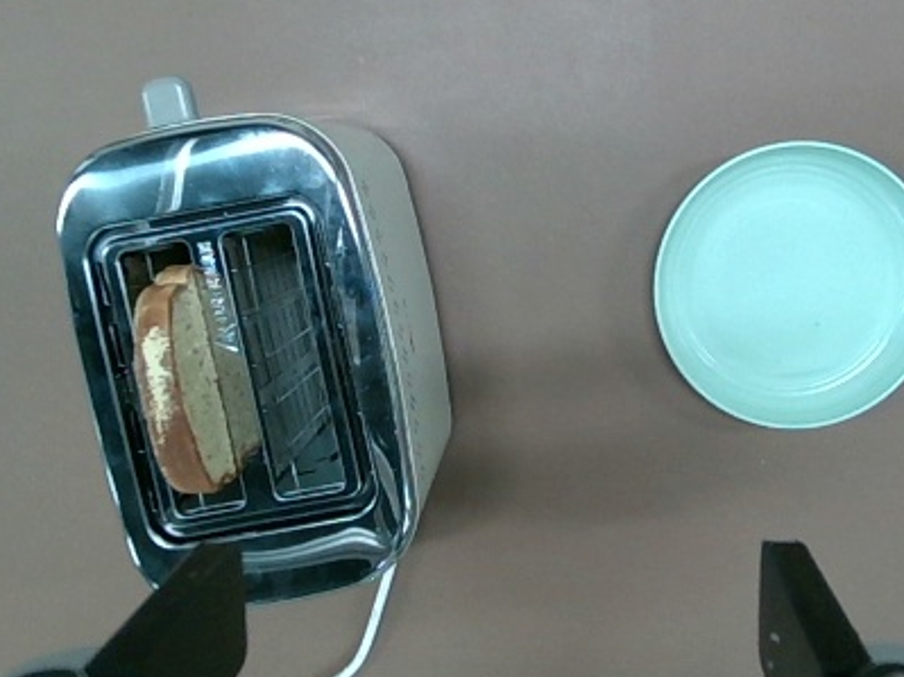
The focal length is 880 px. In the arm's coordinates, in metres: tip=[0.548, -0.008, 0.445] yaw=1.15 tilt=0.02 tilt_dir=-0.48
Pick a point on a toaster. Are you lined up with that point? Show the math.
Toaster: pixel (293, 218)
Going straight down, the gripper lands at: (547, 246)
Offset right in the picture ≈ -0.120 m
Offset up in the picture ≈ 0.041 m
Picture right, in the arm's axes = (cos(yaw), sin(yaw)) = (cos(1.15), sin(1.15)) = (0.408, 0.913)
Picture up, in the arm's axes = (-sin(yaw), cos(yaw)) = (-0.913, 0.408)
Move = offset right × picture right + offset up × picture up = -0.120 × (0.408, 0.913) + 0.041 × (-0.913, 0.408) = (-0.086, -0.093) m
Goal = tip + move = (0.548, -0.008) + (-0.086, -0.093) = (0.462, -0.101) m
Length of the move = √((-0.086)² + (-0.093)²) = 0.127 m
Lined up (within 0.02 m)? 0.127 ≥ 0.02, so no
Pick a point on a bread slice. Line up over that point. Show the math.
Bread slice: pixel (198, 399)
Going straight down, the gripper lands at: (547, 246)
Offset right in the picture ≈ -0.158 m
Offset up in the picture ≈ -0.039 m
Picture right, in the arm's axes = (cos(yaw), sin(yaw)) = (cos(1.15), sin(1.15)) = (0.408, 0.913)
Picture up, in the arm's axes = (-sin(yaw), cos(yaw)) = (-0.913, 0.408)
Move = offset right × picture right + offset up × picture up = -0.158 × (0.408, 0.913) + (-0.039) × (-0.913, 0.408) = (-0.029, -0.160) m
Goal = tip + move = (0.548, -0.008) + (-0.029, -0.160) = (0.519, -0.168) m
Length of the move = √((-0.029)² + (-0.160)²) = 0.163 m
Lined up to begin with (within 0.02 m)? 0.163 ≥ 0.02, so no
